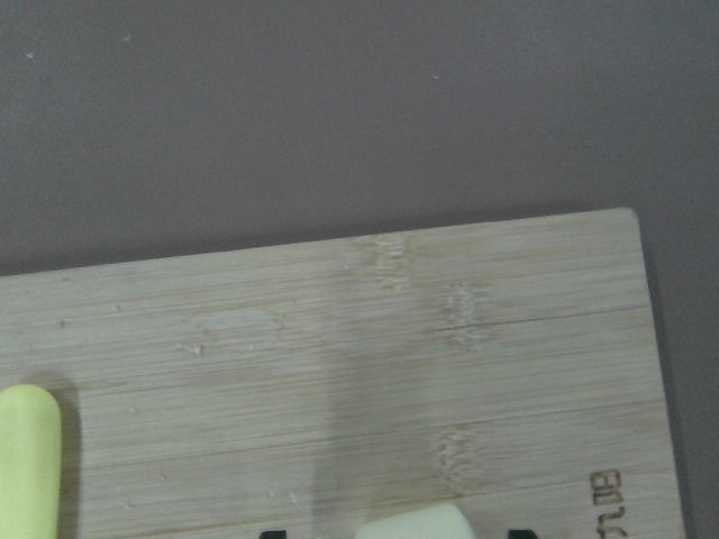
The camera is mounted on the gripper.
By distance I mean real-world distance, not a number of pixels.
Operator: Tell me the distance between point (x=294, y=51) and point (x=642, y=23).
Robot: ~13.2 centimeters
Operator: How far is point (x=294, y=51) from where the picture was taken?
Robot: ~19.4 centimeters
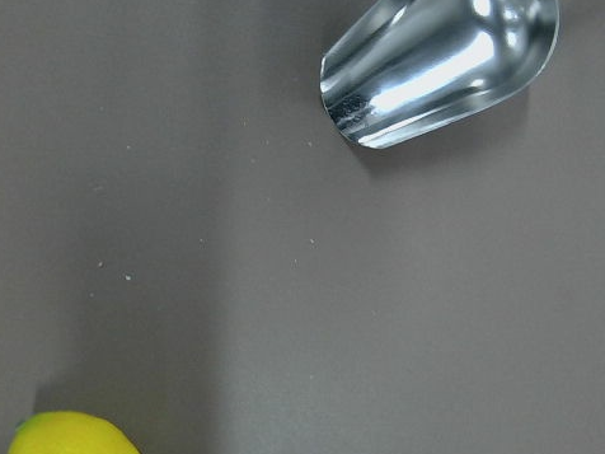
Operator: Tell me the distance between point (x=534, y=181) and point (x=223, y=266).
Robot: ~20.9 centimeters
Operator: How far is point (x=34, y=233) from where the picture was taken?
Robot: ~37.8 centimeters
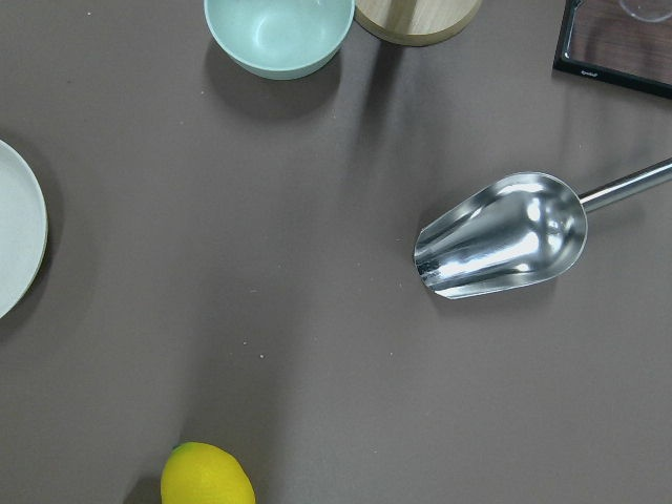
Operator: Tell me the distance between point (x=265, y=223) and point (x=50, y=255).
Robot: ~20.0 centimeters
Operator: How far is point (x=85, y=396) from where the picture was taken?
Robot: ~43.1 centimeters
